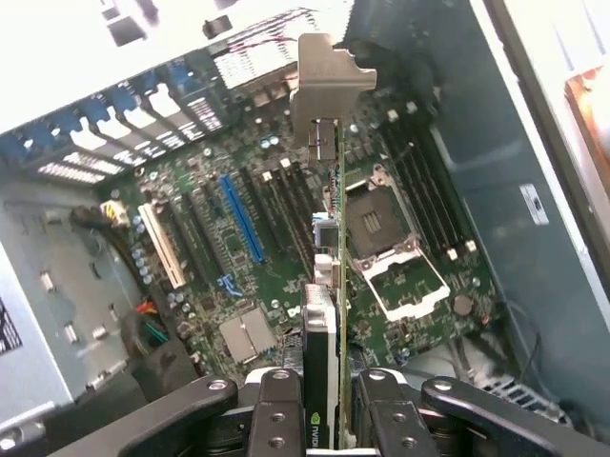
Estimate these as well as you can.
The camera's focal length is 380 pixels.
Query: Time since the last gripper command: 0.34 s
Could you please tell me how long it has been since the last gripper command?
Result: 0.34 s
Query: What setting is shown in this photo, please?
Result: The inside of an open computer case
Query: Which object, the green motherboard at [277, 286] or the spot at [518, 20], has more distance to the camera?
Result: the green motherboard at [277, 286]
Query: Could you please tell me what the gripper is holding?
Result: A graphics card, seen edge-on
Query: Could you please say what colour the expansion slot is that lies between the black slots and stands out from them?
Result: Blue
